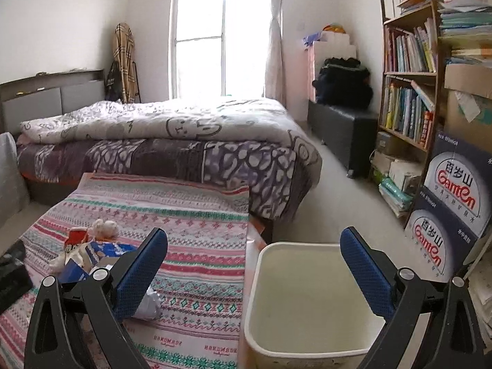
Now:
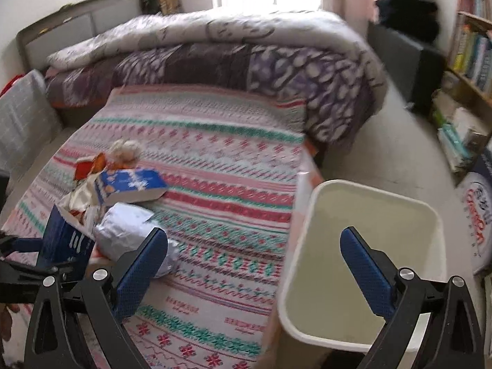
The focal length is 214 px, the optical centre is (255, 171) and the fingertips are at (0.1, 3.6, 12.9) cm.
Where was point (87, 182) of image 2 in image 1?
[79, 248]
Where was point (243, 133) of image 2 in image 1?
[201, 216]
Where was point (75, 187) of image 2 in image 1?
[69, 250]
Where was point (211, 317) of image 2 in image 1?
[192, 347]
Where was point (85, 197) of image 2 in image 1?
[78, 259]
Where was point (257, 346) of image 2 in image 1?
[234, 364]
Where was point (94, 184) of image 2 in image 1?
[85, 250]
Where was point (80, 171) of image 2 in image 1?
[74, 238]
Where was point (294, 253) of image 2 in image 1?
[250, 295]
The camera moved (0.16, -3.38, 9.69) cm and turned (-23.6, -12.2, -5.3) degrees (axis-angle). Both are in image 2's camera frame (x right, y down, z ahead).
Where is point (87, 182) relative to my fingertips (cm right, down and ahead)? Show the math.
Match in image 1: (79, 248)
Lens distortion: too large to triangulate
Estimated depth ≈ 23.8 cm
Right of the camera ≈ -24.2 cm
Down from the camera ≈ 1.6 cm
Offset = (right, down, depth) − fingertips = (-24.2, 1.6, 23.8) − (0.1, 3.6, 12.9) = (-24.3, -2.0, 10.9) cm
Between the fingers? no
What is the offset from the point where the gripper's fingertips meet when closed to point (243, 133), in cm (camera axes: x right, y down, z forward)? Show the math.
Match in image 1: (201, 216)
Lens distortion: too large to triangulate
Estimated depth ≈ 36.6 cm
Right of the camera = (x − centre x) × depth ÷ focal length = (243 − 255) × 36.6 ÷ 214 = -2.1 cm
Down from the camera = (y − centre y) × depth ÷ focal length = (133 − 171) × 36.6 ÷ 214 = -6.5 cm
Offset = (right, down, depth) − fingertips = (-2.1, -6.5, 36.6) − (0.1, 3.6, 12.9) = (-2.2, -10.1, 23.7) cm
Between the fingers? no
